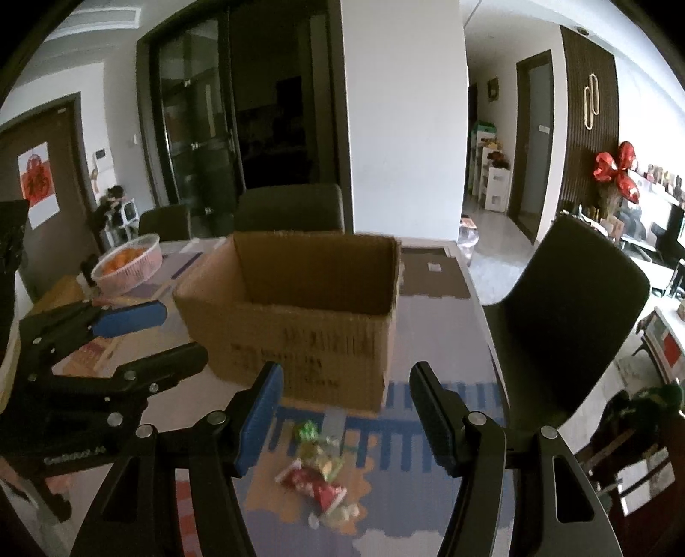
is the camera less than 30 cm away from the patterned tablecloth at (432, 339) Nope.
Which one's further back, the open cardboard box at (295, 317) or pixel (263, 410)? open cardboard box at (295, 317)
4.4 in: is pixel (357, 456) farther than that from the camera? Yep.
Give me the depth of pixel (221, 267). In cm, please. 33.3
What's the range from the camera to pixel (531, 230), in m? 2.387
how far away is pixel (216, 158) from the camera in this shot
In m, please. 1.469
